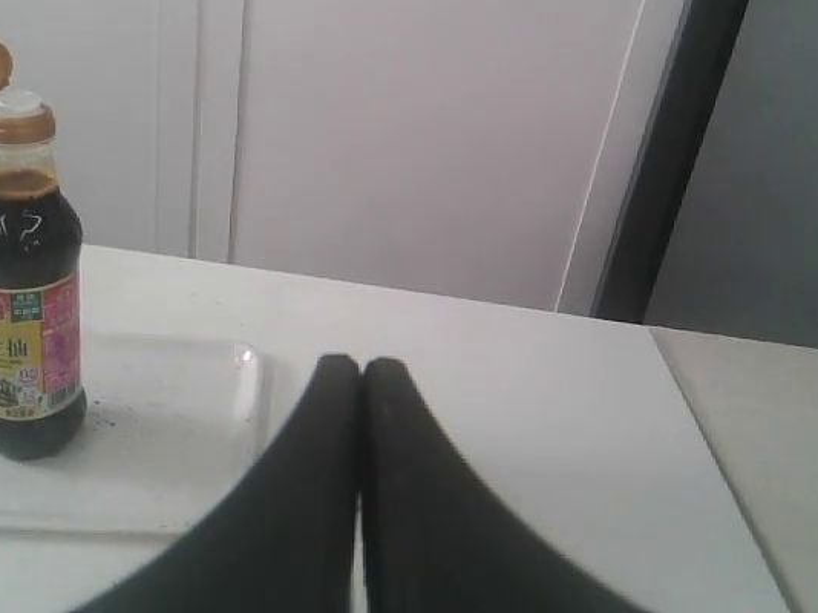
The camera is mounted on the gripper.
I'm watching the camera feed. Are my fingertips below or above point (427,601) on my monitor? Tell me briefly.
The fingertips appear above point (427,601) in the picture.
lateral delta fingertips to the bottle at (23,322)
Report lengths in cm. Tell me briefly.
It's 19.5 cm to the left.
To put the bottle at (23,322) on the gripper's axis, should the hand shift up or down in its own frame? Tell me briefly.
Move the gripper down.
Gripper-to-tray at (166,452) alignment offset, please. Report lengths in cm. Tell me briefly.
It needs 12.8 cm to the left and 26.0 cm down.
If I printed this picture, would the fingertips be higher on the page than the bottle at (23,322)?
No.
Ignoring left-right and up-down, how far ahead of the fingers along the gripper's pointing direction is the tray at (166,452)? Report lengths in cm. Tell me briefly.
Looks like 32.6 cm.
